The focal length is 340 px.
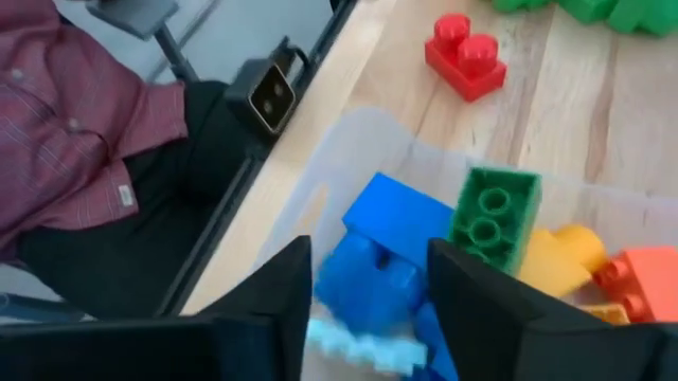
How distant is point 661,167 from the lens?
200mm

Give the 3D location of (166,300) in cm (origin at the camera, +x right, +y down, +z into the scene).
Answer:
(-12.5, 7.8, 24.5)

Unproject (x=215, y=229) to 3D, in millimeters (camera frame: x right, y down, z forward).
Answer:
(-97, 28, 265)

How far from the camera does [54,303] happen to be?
666 mm

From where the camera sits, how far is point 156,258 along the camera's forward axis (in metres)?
0.520

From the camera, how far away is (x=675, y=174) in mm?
197

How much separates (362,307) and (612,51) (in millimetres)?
260

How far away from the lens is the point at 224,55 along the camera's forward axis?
179.5 centimetres

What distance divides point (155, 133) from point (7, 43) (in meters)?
0.204

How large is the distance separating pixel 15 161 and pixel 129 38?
204.1 cm

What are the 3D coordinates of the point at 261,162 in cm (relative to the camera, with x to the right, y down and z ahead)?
(-6.6, -2.5, 28.5)

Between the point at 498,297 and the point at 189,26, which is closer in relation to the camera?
the point at 498,297

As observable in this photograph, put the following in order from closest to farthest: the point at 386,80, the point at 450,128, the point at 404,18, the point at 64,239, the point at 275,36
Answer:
the point at 450,128
the point at 386,80
the point at 404,18
the point at 64,239
the point at 275,36

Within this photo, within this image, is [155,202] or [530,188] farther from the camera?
[155,202]

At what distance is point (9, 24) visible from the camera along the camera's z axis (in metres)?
0.451

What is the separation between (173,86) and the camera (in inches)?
25.50

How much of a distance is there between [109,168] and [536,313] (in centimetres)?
64.2

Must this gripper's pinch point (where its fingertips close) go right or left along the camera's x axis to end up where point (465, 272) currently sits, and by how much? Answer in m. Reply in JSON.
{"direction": "right", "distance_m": 0.018}

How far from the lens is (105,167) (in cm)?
55.1

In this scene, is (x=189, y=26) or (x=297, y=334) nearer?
(x=297, y=334)

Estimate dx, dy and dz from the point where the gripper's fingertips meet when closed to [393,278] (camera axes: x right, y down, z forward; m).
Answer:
(0.017, 0.026, 0.067)

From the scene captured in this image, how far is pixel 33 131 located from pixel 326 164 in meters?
0.515

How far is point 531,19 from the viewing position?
282 millimetres

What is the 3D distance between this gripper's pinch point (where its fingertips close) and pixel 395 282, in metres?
0.073

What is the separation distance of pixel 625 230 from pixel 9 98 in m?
0.671

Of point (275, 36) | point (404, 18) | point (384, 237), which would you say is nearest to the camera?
point (384, 237)

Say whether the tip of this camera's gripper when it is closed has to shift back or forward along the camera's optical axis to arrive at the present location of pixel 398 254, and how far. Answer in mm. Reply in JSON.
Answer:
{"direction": "forward", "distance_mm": 70}
